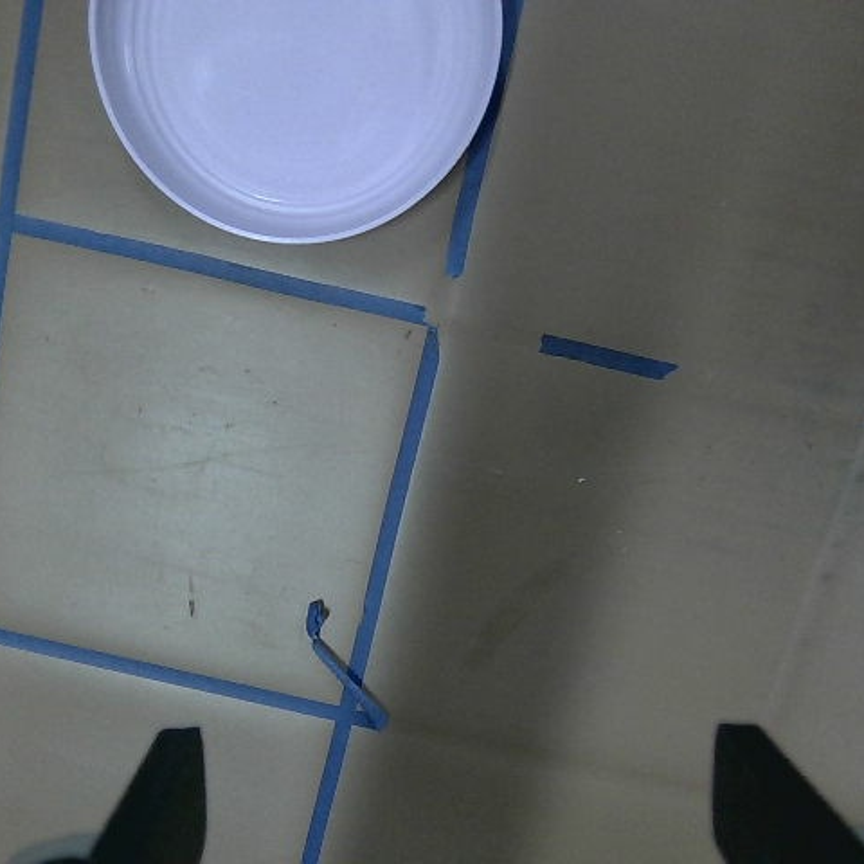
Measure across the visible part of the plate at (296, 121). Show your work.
True size ≈ 18.1 cm
Edges: (112, 121), (479, 121)
Size in pixels = 479 - 112 = 367 px
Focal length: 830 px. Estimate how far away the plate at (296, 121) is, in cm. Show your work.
Distance = focal length * true size / size in pixels = 830 * 18.1 / 367 = 40.9 cm
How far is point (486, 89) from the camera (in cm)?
40.0
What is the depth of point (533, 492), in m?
0.466
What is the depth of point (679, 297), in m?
0.442
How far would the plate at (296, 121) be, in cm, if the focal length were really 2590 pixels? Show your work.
Distance = focal length * true size / size in pixels = 2590 * 18.1 / 367 = 127.7 cm
